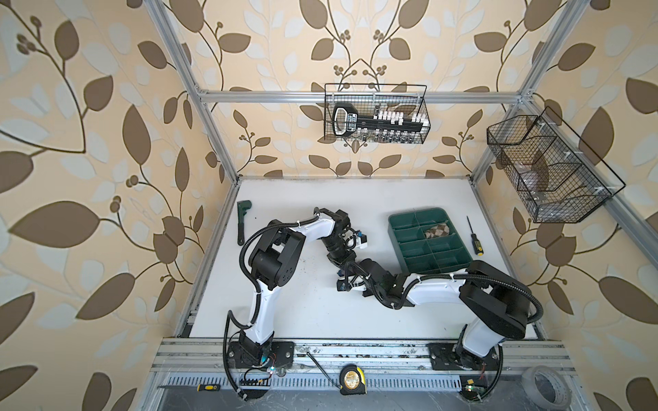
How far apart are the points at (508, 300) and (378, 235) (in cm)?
57.3
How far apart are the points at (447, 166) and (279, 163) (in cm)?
80.3
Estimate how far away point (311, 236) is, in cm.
63.5
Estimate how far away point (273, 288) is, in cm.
55.6
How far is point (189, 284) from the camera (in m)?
0.921
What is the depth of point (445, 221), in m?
0.978
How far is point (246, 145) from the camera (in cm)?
111.6
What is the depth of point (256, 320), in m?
0.611
